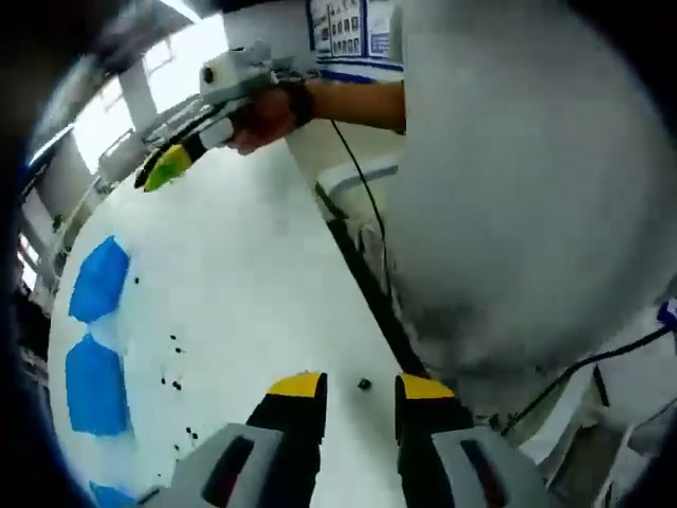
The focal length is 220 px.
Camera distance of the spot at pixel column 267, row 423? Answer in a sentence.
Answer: The camera sees the spot at pixel column 267, row 423 at a depth of 2.5 inches.
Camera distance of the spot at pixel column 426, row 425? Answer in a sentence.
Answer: The camera sees the spot at pixel column 426, row 425 at a depth of 2.5 inches.
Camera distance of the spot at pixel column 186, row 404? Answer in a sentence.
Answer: The camera sees the spot at pixel column 186, row 404 at a depth of 5.1 inches.
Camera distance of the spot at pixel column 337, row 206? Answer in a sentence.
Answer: The camera sees the spot at pixel column 337, row 206 at a depth of 15.2 inches.
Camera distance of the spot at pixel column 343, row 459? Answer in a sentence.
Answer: The camera sees the spot at pixel column 343, row 459 at a depth of 4.5 inches.
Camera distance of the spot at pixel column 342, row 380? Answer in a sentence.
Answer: The camera sees the spot at pixel column 342, row 380 at a depth of 5.7 inches.
